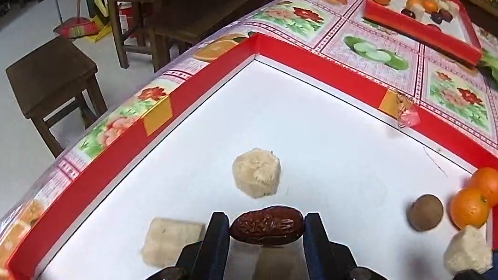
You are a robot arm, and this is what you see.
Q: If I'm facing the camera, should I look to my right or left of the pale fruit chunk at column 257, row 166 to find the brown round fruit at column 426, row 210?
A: left
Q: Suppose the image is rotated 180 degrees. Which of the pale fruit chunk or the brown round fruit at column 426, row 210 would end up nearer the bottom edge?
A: the pale fruit chunk
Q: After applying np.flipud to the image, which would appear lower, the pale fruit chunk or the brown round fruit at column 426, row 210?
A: the pale fruit chunk
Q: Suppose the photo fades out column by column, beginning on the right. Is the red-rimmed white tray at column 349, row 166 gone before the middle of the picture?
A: yes
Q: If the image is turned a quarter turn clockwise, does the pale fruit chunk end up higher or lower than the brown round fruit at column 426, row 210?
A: higher
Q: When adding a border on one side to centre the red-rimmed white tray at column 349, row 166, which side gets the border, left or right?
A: right
